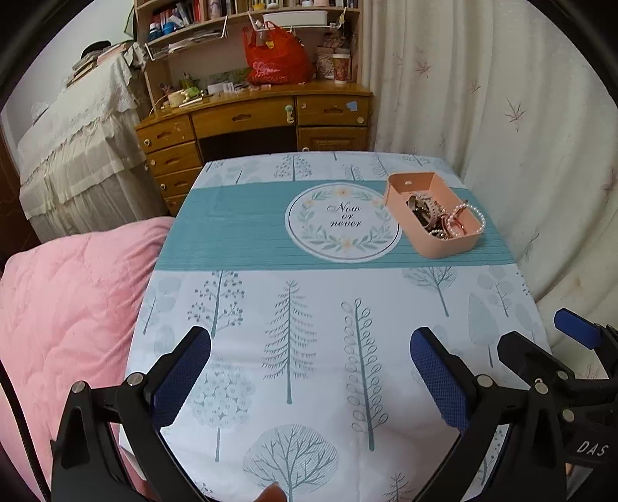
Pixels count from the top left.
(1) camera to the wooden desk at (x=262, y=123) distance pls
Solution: 37.1 inches
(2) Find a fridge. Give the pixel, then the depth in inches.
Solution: I can't spot any fridge.
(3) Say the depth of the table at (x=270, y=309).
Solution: 11.9 inches
